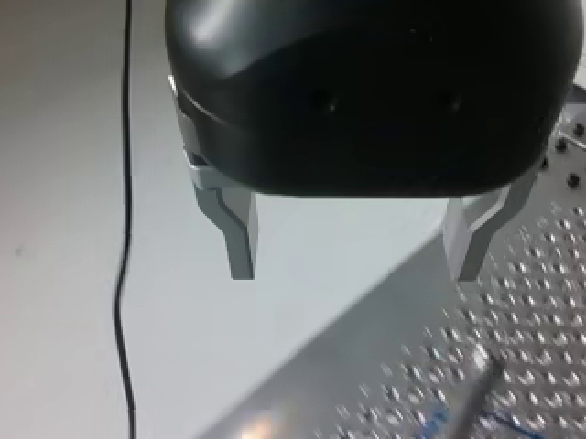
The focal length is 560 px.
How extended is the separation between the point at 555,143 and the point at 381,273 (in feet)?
0.676

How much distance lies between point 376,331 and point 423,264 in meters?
0.068

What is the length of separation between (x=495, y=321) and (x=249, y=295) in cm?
17.2

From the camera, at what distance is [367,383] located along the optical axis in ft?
1.136

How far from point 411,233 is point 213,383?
198 millimetres

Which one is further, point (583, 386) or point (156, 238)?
point (156, 238)

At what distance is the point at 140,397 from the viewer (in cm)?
35.7

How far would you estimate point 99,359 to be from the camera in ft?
1.248

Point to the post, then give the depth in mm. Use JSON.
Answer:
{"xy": [477, 388], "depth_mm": 197}

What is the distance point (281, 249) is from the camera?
433mm

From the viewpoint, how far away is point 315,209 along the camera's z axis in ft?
1.533

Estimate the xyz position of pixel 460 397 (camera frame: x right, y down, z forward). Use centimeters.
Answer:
(6.4, 6.8, 20.9)

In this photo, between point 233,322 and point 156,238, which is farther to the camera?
point 156,238

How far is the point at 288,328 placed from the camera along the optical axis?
0.381 meters

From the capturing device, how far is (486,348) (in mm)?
358

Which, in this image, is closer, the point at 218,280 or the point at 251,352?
the point at 251,352

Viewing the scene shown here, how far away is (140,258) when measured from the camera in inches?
16.98

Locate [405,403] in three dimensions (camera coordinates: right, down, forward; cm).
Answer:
(6.9, 11.3, 33.7)
